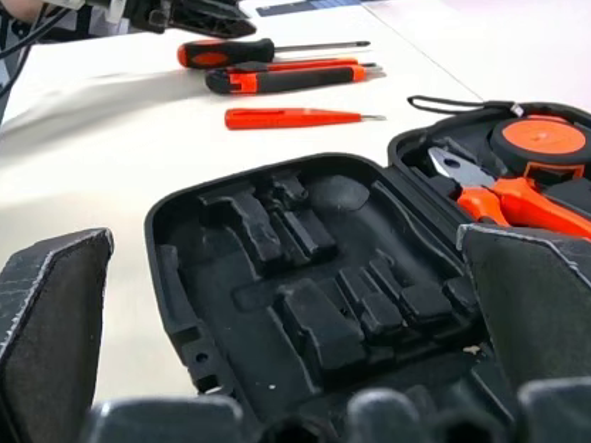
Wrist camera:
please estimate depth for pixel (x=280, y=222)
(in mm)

Approximately 322 millimetres

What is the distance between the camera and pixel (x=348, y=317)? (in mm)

Approximately 260 millimetres

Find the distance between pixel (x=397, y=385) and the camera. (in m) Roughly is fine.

Approximately 0.24 metres

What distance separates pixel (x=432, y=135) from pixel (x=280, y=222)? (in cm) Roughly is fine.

Approximately 12 centimetres

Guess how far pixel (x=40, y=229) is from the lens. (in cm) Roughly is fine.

Approximately 35 centimetres

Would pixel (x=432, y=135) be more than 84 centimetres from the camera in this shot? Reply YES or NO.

NO

